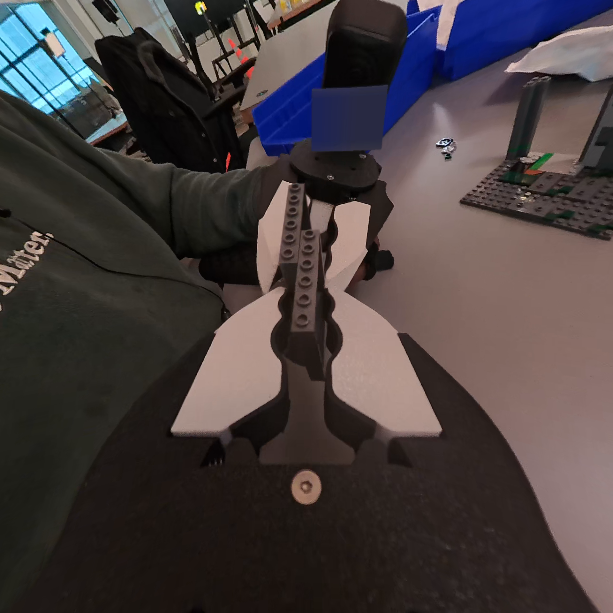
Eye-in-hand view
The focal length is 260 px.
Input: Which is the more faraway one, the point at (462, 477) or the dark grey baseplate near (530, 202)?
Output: The dark grey baseplate near (530, 202) is further away.
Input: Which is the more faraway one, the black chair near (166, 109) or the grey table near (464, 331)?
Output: The black chair is further away.
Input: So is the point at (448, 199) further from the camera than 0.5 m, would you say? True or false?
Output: false
